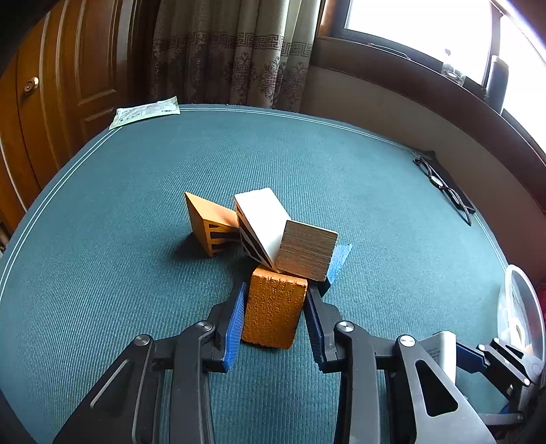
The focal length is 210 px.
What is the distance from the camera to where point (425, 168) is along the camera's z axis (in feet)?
1.14

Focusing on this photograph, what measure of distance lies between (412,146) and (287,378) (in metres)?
0.62

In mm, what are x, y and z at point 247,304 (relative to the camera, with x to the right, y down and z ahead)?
(-14, 39, 107)

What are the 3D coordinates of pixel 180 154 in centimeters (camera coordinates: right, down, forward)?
(-11.5, -9.5, 22.9)

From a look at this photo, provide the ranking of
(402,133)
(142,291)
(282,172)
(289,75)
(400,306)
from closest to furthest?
(142,291)
(400,306)
(282,172)
(402,133)
(289,75)

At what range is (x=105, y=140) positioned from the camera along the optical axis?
0.791 ft

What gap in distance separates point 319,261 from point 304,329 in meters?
0.05

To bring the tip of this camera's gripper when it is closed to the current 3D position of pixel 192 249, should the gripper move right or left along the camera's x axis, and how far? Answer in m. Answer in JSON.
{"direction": "left", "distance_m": 0.059}

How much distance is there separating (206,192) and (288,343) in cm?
14.8

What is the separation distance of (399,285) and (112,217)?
26.0cm

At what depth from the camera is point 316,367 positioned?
0.10 meters

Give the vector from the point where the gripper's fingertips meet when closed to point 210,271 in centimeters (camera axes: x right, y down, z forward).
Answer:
(-4.2, -0.8, 0.7)

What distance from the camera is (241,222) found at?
0.421ft

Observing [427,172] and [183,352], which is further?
[427,172]

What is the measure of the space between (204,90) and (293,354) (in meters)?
0.78

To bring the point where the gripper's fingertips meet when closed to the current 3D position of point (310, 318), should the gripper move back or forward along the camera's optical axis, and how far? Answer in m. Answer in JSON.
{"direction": "back", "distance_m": 0.038}

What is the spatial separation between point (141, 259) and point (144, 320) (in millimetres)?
48

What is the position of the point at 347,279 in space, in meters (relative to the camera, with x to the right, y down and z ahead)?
(0.056, 0.037, 0.149)

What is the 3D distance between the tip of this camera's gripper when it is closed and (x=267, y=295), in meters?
0.03

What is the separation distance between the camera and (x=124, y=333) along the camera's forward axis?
95 mm

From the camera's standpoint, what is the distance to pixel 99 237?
0.13 meters

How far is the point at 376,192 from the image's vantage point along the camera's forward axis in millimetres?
239

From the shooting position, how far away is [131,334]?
9.6 centimetres

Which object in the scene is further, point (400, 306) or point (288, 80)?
point (288, 80)

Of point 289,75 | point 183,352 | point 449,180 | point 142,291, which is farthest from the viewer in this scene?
point 289,75

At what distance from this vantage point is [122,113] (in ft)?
1.02

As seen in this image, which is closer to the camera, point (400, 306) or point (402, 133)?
point (400, 306)
